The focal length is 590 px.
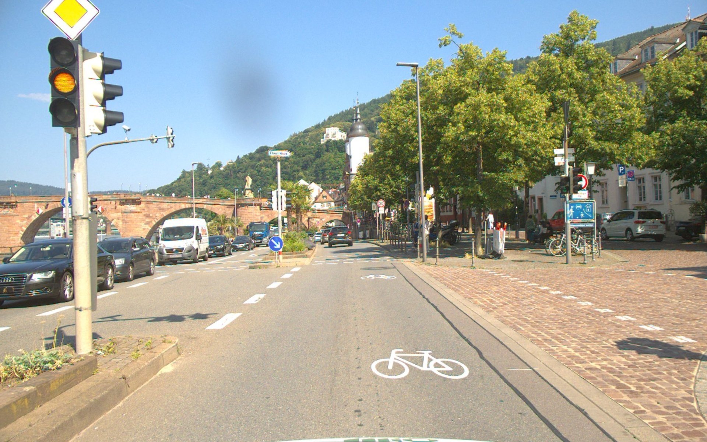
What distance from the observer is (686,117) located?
2718cm

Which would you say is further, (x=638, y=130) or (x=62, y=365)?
(x=638, y=130)

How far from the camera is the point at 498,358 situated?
6587mm

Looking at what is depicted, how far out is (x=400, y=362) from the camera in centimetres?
645

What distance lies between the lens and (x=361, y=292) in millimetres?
13145

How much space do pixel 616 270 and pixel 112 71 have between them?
14.3 metres

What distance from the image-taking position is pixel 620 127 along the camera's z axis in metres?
28.4

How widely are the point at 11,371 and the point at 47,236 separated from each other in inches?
1114

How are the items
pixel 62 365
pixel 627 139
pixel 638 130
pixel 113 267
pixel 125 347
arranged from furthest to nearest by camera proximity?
pixel 638 130 > pixel 627 139 > pixel 113 267 > pixel 125 347 > pixel 62 365

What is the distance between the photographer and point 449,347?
718 centimetres

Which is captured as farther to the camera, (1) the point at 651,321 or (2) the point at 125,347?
(1) the point at 651,321

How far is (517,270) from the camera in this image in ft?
57.0

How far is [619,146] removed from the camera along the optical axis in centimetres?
2544

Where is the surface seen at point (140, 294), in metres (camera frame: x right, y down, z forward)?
(-5.69, 1.91, 15.47)

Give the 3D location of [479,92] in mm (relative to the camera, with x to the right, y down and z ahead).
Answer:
(4446, -4377, 21878)

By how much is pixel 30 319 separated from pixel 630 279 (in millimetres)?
12752

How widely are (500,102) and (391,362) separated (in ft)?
55.3

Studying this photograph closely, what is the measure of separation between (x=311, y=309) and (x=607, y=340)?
5.24 metres

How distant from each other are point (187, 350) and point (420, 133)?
1638cm

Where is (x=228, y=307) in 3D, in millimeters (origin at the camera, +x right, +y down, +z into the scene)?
(-2521, 1652, 11461)

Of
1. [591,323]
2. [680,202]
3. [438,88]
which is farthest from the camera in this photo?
[680,202]

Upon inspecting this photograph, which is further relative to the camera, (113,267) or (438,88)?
(438,88)

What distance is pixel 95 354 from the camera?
6.20 metres
